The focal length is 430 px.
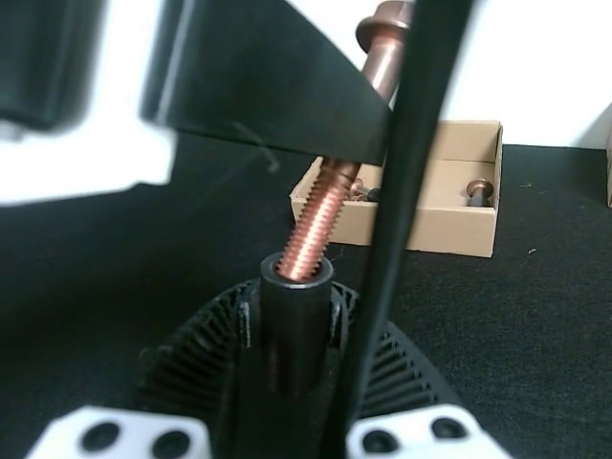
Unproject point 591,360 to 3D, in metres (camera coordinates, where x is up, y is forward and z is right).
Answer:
(-0.070, 0.233, 0.148)

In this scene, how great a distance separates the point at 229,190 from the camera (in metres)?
0.457

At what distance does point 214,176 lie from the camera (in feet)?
1.612

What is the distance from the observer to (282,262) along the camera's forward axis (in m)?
0.110

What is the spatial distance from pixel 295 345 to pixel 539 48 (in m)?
0.396

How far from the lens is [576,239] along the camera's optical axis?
313 millimetres

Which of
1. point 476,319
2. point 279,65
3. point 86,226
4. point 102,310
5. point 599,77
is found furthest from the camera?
point 86,226

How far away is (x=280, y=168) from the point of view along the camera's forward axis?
480 mm

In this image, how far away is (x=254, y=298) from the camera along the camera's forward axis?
4.52 inches

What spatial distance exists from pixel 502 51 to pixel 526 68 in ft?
0.090

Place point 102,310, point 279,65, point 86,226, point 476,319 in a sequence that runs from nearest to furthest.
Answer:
point 279,65 < point 476,319 < point 102,310 < point 86,226

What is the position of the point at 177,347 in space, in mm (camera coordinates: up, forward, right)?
(-25, 93, -30)

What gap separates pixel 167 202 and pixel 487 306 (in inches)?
13.11

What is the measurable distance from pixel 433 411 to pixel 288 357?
4.5cm

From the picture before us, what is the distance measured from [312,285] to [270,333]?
1.8 centimetres

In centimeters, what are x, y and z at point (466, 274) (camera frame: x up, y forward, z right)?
(-3.2, 30.2, 10.5)

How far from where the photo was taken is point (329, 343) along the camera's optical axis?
0.392 ft

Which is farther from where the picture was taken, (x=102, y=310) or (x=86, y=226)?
(x=86, y=226)

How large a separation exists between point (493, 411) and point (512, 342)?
48 mm

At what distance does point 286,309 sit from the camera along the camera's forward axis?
0.107 meters

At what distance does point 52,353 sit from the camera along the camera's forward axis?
0.302m

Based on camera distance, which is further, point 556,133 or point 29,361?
point 556,133

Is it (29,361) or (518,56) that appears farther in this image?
(518,56)
